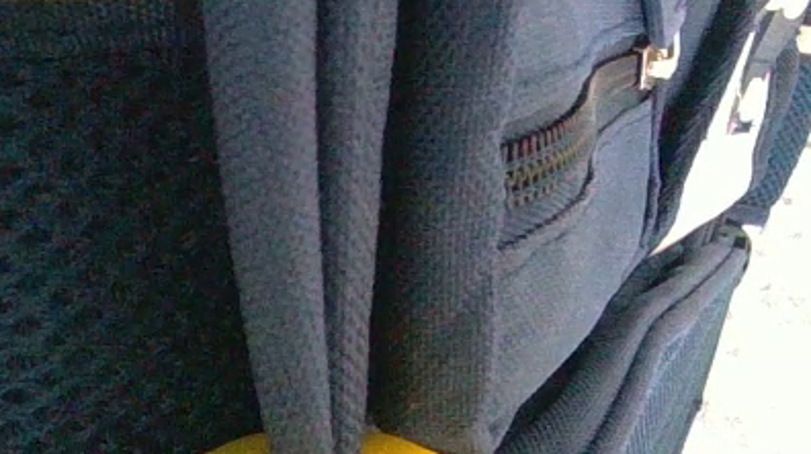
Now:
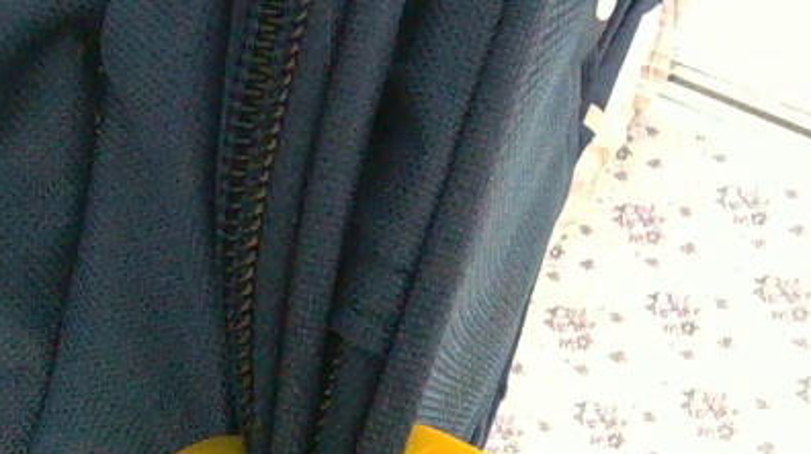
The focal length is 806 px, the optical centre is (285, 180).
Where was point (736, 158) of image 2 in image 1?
out of view
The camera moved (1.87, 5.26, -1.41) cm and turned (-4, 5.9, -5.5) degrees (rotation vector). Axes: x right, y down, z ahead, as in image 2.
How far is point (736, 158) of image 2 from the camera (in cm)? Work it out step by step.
In image 1: out of view, so can't triangulate
Estimated depth ≈ 67.9 cm
